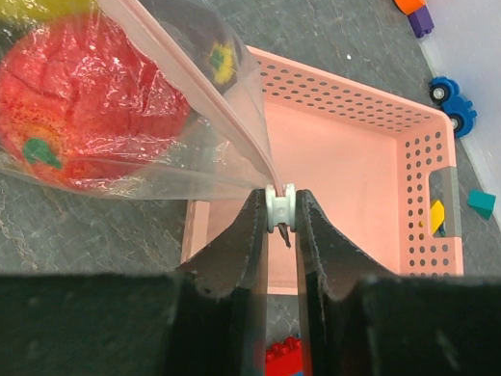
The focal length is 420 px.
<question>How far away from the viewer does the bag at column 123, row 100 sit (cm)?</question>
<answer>13.7</answer>
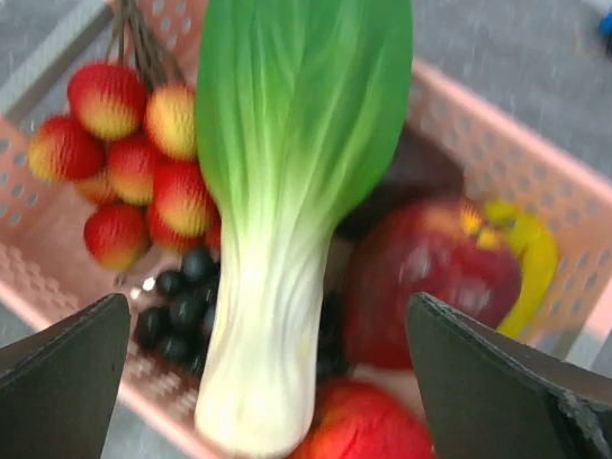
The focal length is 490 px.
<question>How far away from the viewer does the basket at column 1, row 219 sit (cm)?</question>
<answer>27.4</answer>
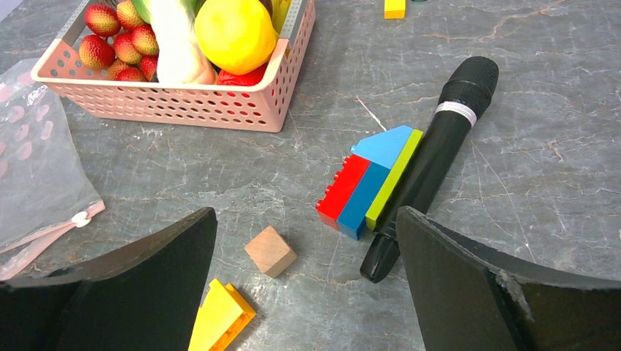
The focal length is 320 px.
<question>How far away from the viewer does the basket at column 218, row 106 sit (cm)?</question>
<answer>32.2</answer>
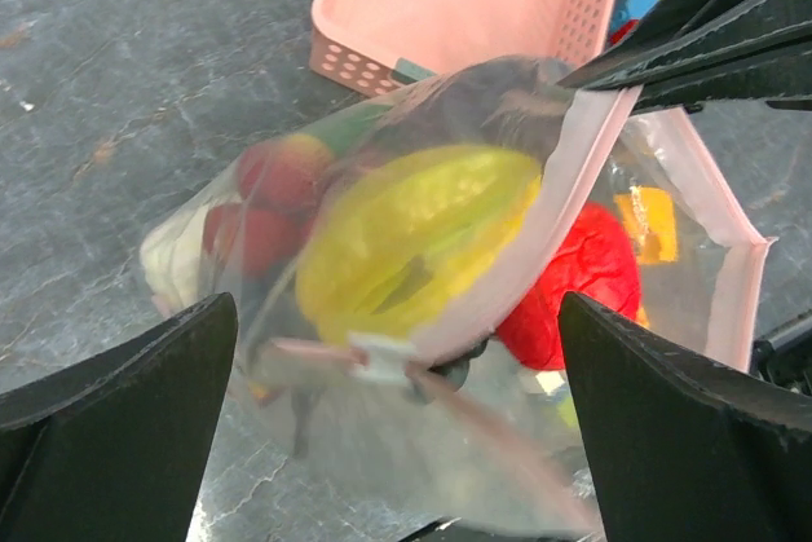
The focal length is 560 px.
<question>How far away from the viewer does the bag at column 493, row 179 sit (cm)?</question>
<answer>17.3</answer>
